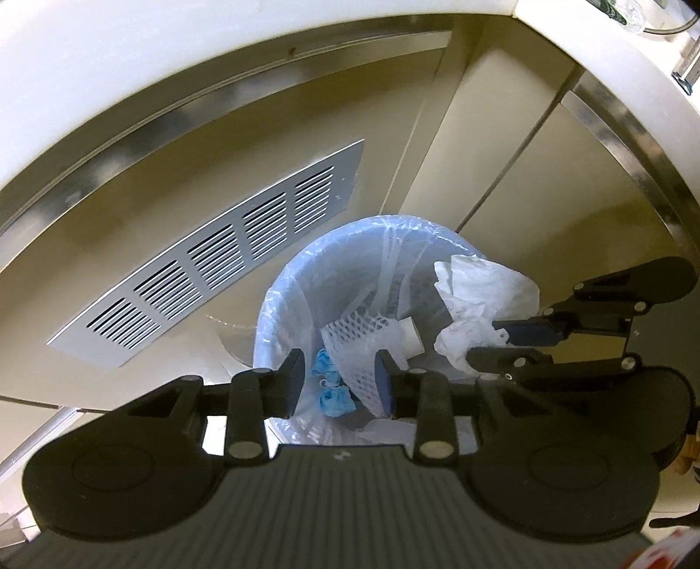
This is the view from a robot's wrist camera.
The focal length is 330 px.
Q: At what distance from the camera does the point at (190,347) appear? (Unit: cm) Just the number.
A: 26.7
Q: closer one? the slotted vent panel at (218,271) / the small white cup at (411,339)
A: slotted vent panel
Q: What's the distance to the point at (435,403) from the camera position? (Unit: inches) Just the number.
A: 3.1
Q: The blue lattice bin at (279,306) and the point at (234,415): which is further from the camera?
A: blue lattice bin at (279,306)
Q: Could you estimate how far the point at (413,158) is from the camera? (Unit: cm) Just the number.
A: 28.2
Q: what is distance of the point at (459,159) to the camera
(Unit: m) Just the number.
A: 0.268
